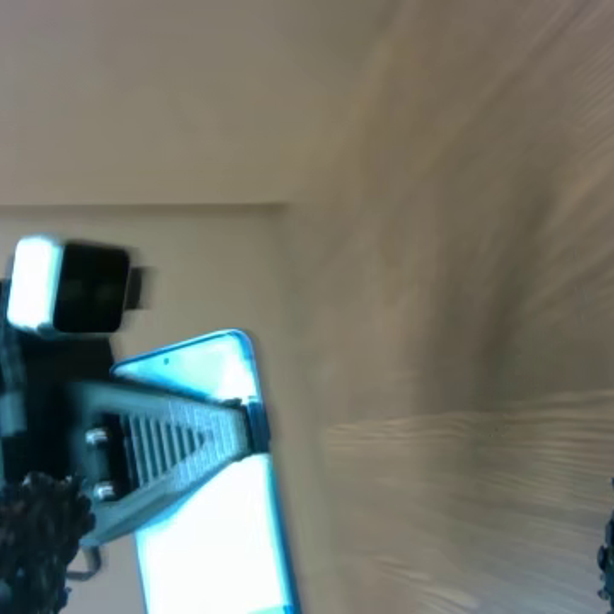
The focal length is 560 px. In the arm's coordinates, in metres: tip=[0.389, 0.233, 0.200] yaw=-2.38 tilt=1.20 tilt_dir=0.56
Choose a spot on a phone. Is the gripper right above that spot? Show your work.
Phone: at (215, 568)
Going straight down, the gripper lands: right of the image
Error right in the image ≈ -0.106 m
Error up in the image ≈ -0.091 m
Image right, in the arm's axes = (cos(yaw), sin(yaw)) = (cos(-2.38), sin(-2.38)) = (-0.724, -0.690)
Image up, in the arm's axes = (-sin(yaw), cos(yaw)) = (0.690, -0.724)
Move = error right × image right + error up × image up = -0.106 × (-0.724, -0.690) + (-0.091) × (0.690, -0.724) = (0.014, 0.139) m
Target = tip + move = (0.389, 0.233) + (0.014, 0.139) = (0.403, 0.372) m
Distance to move = √(0.014² + 0.139²) = 0.140 m
Lined up (within 0.02 m)? 0.140 ≥ 0.02, so no
